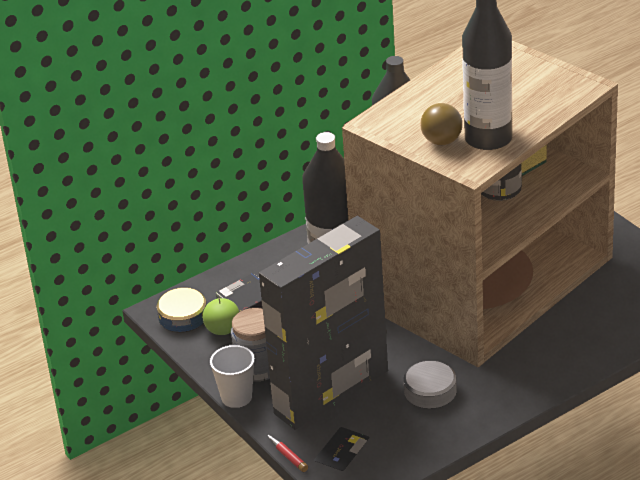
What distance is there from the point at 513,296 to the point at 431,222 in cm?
27.7

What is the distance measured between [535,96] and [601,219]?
0.985 feet

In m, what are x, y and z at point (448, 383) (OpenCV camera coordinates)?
(0.206, 0.230, 3.155)

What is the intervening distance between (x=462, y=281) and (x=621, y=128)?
5.854 ft

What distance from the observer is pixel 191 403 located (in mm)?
4131

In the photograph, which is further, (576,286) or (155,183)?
(155,183)

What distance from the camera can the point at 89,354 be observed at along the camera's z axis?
12.821 feet

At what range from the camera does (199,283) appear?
3.457m

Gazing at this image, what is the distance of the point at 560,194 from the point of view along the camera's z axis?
3279mm

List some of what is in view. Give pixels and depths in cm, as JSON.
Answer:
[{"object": "card", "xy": [341, 448], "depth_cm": 310.2}, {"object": "can", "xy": [430, 384], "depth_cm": 315.6}]

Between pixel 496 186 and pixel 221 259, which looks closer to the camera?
pixel 496 186

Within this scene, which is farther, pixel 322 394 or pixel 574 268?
pixel 574 268

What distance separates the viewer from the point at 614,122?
10.691ft

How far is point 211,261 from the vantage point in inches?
156.76

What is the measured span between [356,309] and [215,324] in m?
0.306

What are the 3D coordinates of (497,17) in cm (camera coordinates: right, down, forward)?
(26.8, -33.6, 297.5)

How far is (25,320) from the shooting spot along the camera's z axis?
4385 mm

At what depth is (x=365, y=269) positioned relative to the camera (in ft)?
10.109
